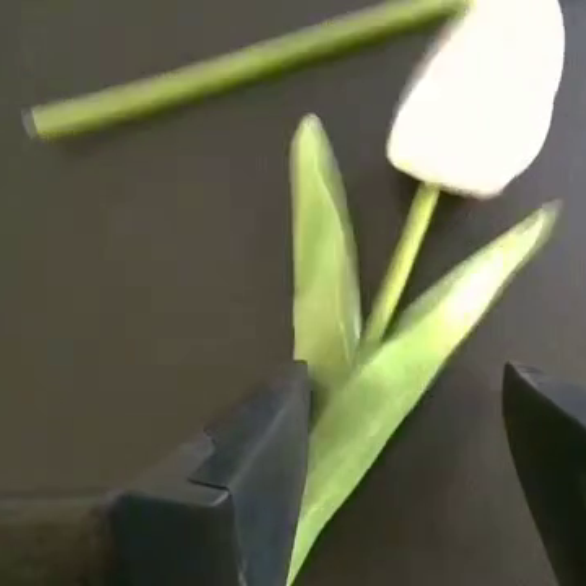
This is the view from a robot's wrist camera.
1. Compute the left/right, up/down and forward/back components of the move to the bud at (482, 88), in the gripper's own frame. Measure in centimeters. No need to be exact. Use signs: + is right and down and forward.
1, -6, 3
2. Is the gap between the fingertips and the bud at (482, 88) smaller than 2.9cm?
no
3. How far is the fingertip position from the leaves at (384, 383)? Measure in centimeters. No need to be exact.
1
